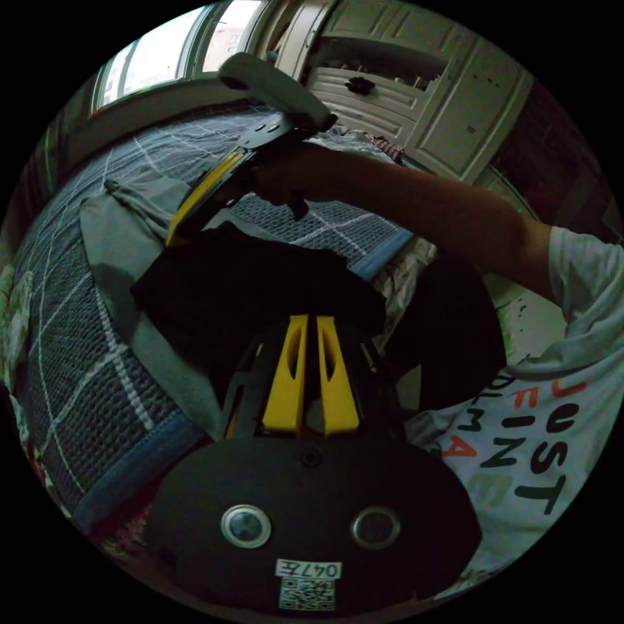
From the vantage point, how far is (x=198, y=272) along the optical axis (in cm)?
21.0

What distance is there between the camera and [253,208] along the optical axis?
0.33 metres

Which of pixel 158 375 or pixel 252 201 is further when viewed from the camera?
pixel 252 201

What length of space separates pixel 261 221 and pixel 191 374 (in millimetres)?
283

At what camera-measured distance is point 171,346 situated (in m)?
0.17

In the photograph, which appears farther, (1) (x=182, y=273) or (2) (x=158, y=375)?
(1) (x=182, y=273)

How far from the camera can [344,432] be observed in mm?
60

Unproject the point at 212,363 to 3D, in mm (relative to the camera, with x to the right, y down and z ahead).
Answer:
(-111, 51, 174)

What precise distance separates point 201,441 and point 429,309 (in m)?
0.43

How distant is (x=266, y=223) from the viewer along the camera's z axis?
311 mm

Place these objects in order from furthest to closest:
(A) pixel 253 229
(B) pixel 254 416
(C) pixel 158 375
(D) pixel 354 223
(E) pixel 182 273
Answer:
(D) pixel 354 223, (A) pixel 253 229, (E) pixel 182 273, (C) pixel 158 375, (B) pixel 254 416

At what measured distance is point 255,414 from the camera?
63 mm

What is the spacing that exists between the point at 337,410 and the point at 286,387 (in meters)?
0.02

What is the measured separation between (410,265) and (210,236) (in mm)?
426

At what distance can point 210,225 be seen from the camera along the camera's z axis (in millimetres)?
269

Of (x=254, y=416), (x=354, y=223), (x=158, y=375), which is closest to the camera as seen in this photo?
(x=254, y=416)

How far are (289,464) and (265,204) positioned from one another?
1.385ft

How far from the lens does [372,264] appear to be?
322 millimetres

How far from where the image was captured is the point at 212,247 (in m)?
0.23

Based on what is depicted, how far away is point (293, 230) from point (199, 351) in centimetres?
26.3

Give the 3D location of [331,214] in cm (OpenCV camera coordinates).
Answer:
(3.7, -23.9, 38.9)

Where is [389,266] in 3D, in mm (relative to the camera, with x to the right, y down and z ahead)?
(156, -104, 358)
